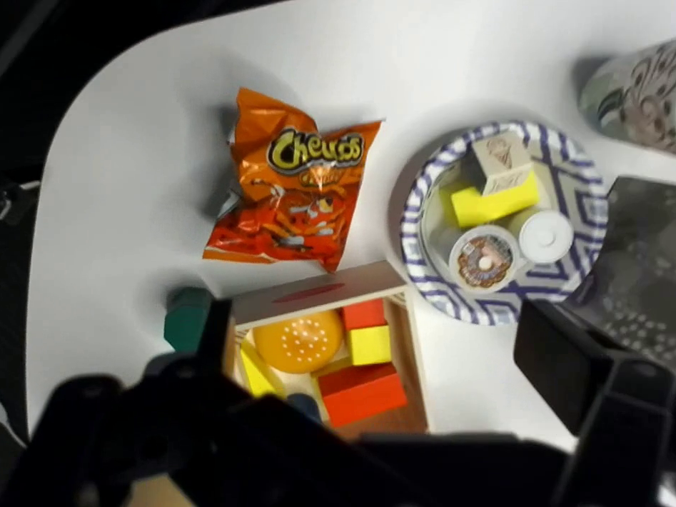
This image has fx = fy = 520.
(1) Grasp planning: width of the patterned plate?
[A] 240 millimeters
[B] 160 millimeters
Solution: [B] 160 millimeters
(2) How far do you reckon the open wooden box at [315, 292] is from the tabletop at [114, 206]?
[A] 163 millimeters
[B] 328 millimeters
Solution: [A] 163 millimeters
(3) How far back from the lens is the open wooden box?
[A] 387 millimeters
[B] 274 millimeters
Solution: [A] 387 millimeters
